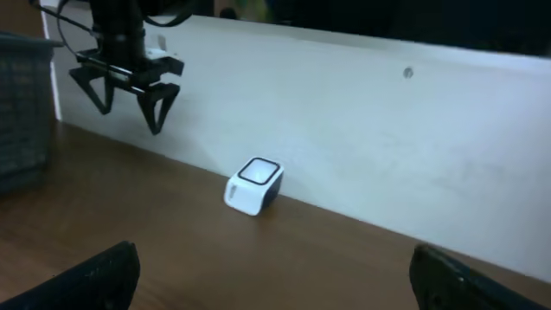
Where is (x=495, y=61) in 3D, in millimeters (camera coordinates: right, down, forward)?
(385, -165, 489)

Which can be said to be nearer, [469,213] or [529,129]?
[529,129]

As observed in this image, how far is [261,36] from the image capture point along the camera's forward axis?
0.638m

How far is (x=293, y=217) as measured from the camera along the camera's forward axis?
61.4 centimetres

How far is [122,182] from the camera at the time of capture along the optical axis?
633 mm

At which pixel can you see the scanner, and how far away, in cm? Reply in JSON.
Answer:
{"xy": [253, 186], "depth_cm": 58.4}

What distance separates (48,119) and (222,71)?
37.9 cm

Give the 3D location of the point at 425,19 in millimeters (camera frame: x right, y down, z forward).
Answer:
(279, -252, 519)

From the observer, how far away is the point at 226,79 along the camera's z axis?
2.293 ft

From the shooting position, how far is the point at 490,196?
54.6 cm

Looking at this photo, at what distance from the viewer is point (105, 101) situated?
44.1 centimetres

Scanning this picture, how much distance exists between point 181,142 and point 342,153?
0.455 metres

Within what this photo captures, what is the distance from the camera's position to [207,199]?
62.6cm

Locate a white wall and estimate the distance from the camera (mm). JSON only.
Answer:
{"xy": [389, 147], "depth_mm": 593}

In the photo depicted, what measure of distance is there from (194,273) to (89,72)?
32.6cm

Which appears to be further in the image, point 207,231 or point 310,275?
point 207,231

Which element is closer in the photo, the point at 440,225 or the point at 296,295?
the point at 296,295

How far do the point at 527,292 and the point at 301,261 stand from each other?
0.411 m

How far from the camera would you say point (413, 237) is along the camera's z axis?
61.7 cm
